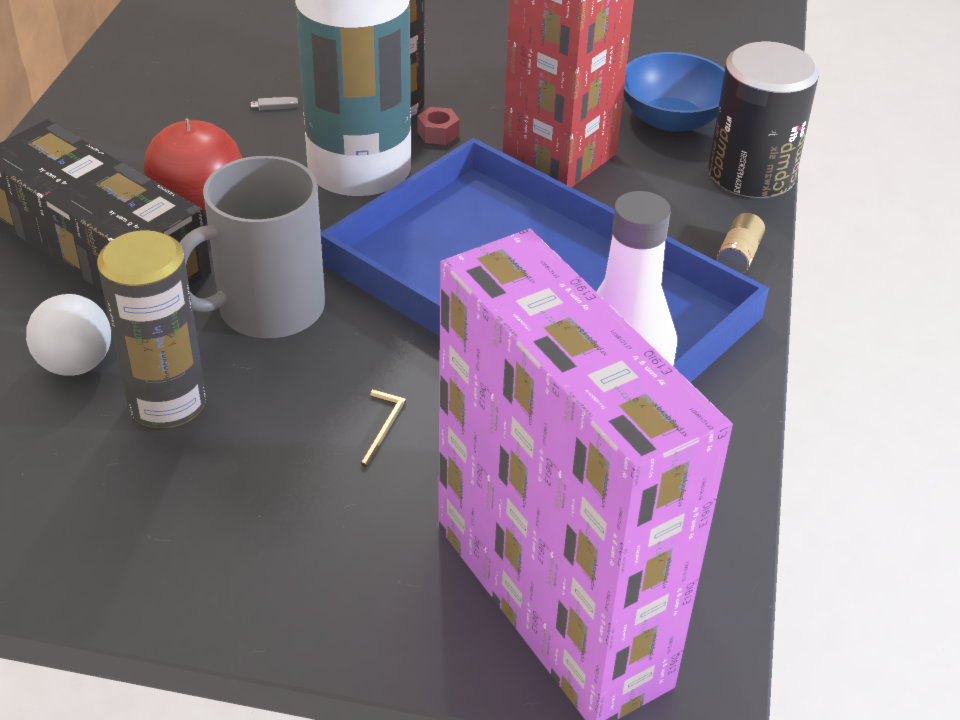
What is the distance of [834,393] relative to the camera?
2.307 meters

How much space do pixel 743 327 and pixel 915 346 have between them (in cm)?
152.0

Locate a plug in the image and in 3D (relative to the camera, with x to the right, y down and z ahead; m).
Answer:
(275, 103), at (-0.183, -0.229, 1.206)

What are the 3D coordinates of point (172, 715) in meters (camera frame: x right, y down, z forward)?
(-0.413, 0.478, 1.815)

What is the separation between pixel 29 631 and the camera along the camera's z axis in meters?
0.794

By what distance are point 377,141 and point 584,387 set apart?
1.639 ft

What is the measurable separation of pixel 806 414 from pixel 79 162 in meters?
1.520

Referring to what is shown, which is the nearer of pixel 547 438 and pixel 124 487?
pixel 547 438

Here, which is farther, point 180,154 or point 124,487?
point 180,154

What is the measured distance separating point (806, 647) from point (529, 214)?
1.065 m

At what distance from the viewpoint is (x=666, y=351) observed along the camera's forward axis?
0.775 meters

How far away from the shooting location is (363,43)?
102.3cm

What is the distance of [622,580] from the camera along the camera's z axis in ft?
2.176

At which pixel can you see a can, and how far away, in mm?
(153,327), 851 mm

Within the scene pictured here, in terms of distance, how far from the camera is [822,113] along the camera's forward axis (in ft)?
9.696

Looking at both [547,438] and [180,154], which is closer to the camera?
[547,438]

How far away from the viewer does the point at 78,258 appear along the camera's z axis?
40.00 inches

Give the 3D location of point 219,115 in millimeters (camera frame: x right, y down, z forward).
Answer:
(-232, -217, 1201)

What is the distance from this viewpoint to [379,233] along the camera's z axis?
107.7 cm
